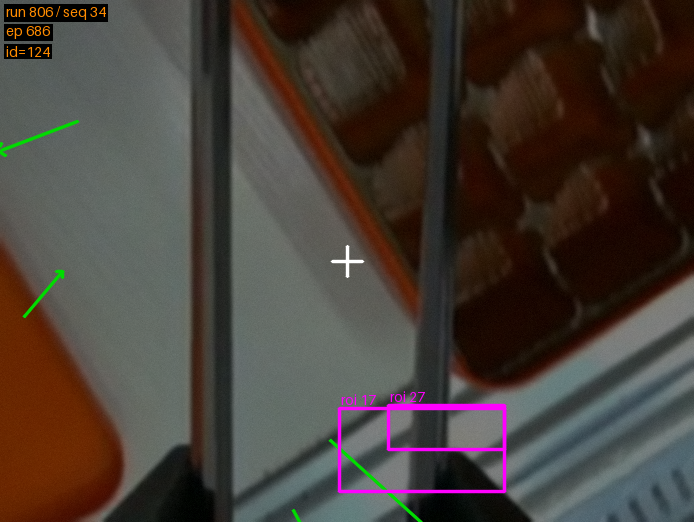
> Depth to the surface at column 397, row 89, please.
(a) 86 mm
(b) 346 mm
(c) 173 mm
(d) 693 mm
b
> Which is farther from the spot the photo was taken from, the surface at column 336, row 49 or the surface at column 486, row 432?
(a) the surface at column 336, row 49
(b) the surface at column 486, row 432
b
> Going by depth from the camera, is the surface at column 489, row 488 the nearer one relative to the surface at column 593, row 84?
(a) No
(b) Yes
b
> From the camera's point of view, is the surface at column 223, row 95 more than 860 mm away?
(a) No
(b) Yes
a
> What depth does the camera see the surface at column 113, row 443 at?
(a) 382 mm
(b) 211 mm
a
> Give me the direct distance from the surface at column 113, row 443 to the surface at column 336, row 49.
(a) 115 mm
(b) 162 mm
b
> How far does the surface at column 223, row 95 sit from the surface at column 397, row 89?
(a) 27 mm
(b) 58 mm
b
